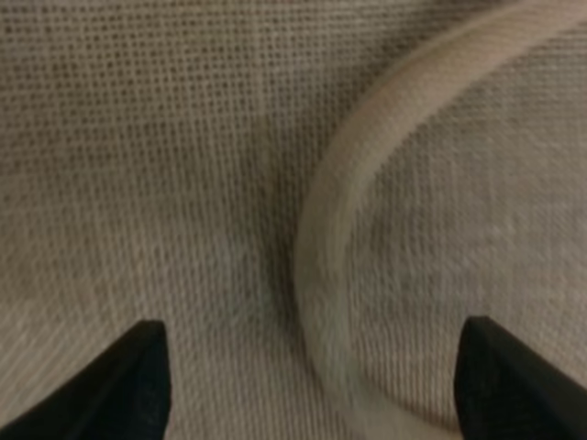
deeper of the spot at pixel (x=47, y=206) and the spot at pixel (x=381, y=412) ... the spot at pixel (x=381, y=412)
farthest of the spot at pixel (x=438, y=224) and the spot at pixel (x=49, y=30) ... the spot at pixel (x=438, y=224)
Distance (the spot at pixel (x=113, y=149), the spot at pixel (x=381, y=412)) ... 10.7 centimeters
